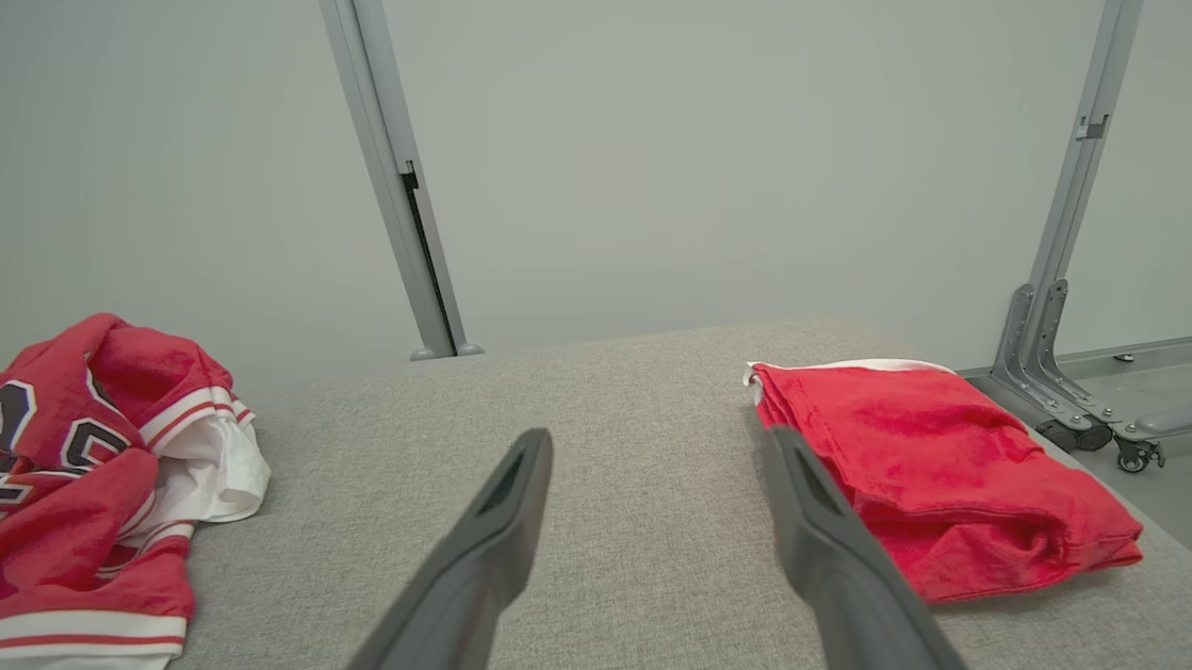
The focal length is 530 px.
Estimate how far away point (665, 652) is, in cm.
21.4
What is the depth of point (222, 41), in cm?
60.7
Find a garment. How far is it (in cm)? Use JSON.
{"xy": [992, 520], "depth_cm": 22.1}
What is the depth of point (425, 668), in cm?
5.9
